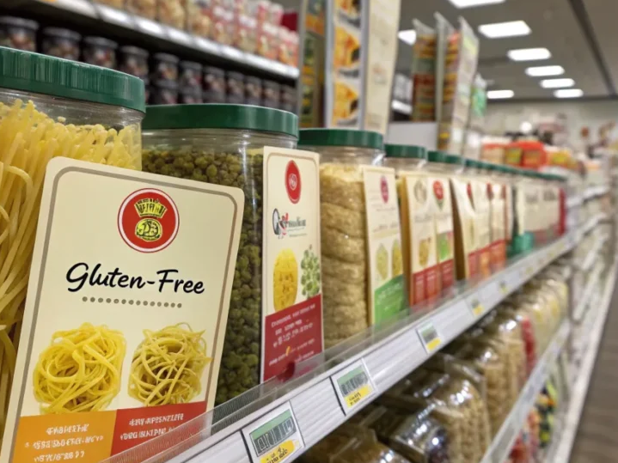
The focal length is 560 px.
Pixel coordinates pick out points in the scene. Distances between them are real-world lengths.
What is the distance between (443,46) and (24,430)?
1.96m

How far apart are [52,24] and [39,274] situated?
6.94 feet

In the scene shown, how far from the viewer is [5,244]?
369mm

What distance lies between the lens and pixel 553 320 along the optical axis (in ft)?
7.77

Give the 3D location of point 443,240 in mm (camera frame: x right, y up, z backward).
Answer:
(277, -17, -1183)

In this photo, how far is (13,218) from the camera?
372 mm

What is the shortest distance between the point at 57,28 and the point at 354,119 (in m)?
1.13

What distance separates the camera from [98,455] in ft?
1.37

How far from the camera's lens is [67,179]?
15.0 inches

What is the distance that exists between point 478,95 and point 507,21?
6.25 m

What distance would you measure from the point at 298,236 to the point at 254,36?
2.24 metres

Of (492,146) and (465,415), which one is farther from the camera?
(492,146)

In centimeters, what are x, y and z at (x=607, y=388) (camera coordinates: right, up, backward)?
(188, -99, -370)

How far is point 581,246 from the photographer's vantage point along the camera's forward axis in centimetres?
391

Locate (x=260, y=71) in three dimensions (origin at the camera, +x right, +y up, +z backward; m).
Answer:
(-0.25, 0.83, -2.91)

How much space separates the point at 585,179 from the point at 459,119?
242 centimetres

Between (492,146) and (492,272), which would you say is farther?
(492,146)

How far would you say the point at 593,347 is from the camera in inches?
162

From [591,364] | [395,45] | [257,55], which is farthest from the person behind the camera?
[591,364]

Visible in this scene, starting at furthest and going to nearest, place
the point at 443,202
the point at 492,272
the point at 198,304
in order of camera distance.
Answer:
the point at 492,272, the point at 443,202, the point at 198,304

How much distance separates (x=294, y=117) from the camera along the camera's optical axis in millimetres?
653

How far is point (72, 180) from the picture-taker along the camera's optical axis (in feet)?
1.26

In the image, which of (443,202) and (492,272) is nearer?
(443,202)
